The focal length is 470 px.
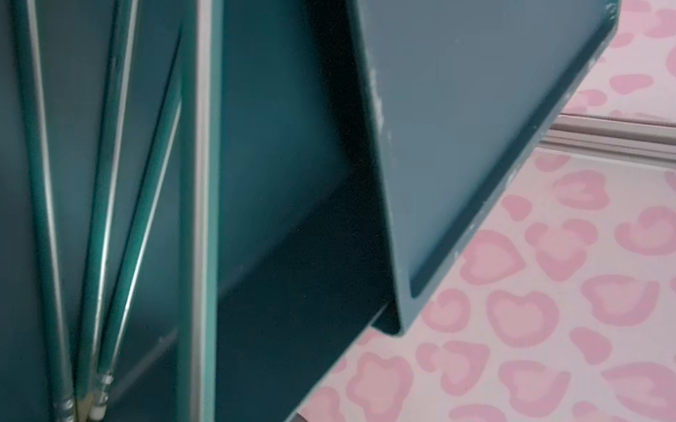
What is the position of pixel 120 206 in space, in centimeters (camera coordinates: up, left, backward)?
(0.1, 7.4, -14.9)

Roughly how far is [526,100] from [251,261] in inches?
5.06

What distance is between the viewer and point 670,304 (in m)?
0.62

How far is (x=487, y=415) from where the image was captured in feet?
2.05

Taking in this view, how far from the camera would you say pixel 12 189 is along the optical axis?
11.9 cm

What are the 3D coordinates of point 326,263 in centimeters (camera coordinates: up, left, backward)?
(-2.0, 0.7, -20.4)

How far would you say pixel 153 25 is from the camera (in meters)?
0.14

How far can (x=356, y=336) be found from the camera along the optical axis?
176 mm

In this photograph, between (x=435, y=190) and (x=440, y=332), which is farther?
(x=440, y=332)

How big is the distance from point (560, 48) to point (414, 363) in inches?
19.61

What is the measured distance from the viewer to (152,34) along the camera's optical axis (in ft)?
0.47

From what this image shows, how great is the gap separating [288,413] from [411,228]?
6.9cm

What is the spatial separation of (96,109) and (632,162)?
0.69m

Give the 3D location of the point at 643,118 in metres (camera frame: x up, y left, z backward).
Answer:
(0.100, -0.333, -0.677)

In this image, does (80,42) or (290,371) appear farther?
(290,371)

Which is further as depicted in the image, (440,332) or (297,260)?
(440,332)

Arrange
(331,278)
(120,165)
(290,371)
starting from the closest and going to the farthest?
1. (120,165)
2. (290,371)
3. (331,278)

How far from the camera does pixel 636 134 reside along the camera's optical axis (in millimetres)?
679

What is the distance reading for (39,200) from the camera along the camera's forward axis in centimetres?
12.4

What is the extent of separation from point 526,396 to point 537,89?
0.47 meters

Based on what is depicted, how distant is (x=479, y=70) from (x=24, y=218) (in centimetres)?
15.4

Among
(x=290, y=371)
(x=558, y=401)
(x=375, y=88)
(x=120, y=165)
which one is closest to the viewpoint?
(x=375, y=88)

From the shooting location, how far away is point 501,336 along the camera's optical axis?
65.7 cm
